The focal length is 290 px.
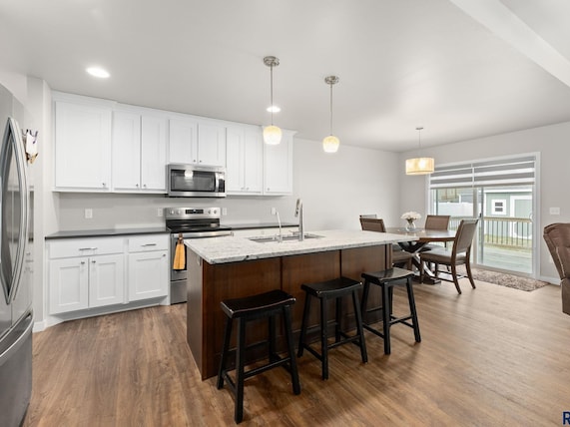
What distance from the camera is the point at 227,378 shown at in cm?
181

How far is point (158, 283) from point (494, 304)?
399cm

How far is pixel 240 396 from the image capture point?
5.25ft

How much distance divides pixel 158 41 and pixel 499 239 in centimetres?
597

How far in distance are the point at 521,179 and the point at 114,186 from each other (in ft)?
20.0

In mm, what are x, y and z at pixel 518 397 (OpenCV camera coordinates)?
(1448, 1141, 1762)

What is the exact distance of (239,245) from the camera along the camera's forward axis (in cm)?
218

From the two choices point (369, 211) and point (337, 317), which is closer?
point (337, 317)

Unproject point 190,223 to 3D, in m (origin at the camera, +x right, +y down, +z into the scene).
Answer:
(-1.33, 0.15, 4.02)

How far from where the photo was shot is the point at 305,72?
105 inches

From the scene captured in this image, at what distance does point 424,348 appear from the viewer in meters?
2.37

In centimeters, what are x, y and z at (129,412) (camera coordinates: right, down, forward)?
(-90, 115, 167)

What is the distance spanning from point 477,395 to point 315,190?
4074mm

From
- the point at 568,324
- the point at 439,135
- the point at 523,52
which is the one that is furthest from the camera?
the point at 439,135

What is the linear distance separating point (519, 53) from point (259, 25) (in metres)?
2.06

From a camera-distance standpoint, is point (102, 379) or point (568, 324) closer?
point (102, 379)

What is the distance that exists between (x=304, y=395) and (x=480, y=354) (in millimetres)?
1503

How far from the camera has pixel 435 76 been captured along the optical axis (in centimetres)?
274

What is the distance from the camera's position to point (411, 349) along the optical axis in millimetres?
2359

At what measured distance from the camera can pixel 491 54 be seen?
90.9 inches

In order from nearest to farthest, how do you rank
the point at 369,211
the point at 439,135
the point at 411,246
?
the point at 411,246
the point at 439,135
the point at 369,211

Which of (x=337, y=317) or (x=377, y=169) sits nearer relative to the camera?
(x=337, y=317)

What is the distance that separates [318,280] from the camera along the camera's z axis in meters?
2.43
